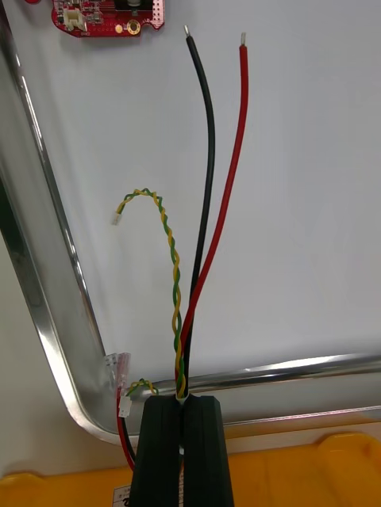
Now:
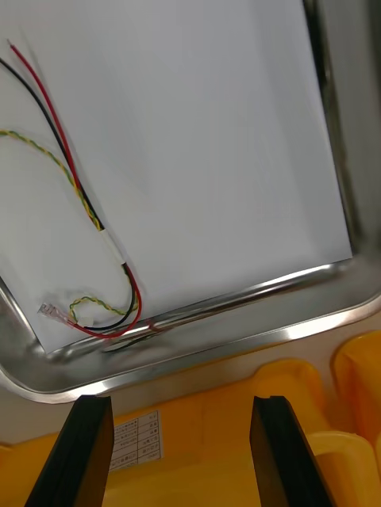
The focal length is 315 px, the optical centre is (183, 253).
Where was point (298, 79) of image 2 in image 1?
out of view
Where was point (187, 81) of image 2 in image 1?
[337, 156]
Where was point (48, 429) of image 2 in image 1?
[90, 466]
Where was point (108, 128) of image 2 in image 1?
[248, 184]
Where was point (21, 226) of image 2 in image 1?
[132, 260]
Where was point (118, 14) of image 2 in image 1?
[289, 85]
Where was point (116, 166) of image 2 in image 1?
[245, 221]
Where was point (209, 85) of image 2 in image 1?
[356, 163]
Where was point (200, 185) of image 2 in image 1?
[321, 253]
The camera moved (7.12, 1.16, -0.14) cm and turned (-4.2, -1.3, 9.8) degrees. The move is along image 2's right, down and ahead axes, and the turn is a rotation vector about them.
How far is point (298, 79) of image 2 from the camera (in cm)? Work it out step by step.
Same point in image 1: out of view, so can't triangulate
Depth by eye ≈ 15.7 cm
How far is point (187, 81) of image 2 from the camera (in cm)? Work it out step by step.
Same point in image 1: (337, 156)
Lens distortion: small
With the camera's turn undone = (337, 156) rotated by (4.2, 1.3, -9.8) degrees = (329, 102)
Parallax in x = 329 - 187 = 142 px
Pixels from centre = 329 - 183 = 146 px
Depth = (focal length * move right - pixels from centre * move ahead) / parallax = (315 * 7.12 - 146 * (-0.14)) / 142 = (2242.8 - (-20.44)) / 142 = 2263.24 / 142 = 15.9 cm
